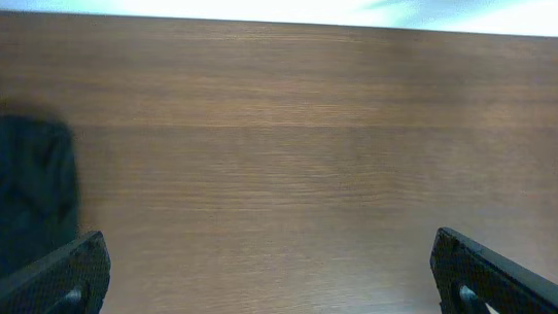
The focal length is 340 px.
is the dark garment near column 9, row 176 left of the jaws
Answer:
Yes
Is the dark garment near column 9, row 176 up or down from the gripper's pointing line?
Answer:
down
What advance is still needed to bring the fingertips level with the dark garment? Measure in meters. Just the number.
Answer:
0.198
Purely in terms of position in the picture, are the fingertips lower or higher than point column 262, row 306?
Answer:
Higher
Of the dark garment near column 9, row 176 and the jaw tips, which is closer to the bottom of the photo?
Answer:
The jaw tips
